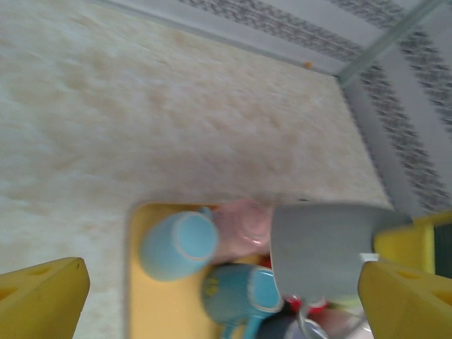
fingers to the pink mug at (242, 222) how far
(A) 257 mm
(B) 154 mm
A
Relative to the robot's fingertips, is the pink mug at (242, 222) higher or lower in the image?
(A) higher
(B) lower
A
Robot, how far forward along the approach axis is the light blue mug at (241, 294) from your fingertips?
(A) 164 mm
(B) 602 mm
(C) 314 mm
A
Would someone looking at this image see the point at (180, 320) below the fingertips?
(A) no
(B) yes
B
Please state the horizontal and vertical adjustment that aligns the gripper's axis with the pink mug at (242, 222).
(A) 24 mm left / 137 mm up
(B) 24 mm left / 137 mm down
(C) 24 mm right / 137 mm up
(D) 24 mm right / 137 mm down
D
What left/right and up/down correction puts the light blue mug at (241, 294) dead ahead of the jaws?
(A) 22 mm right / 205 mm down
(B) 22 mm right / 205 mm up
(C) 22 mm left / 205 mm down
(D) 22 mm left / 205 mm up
A
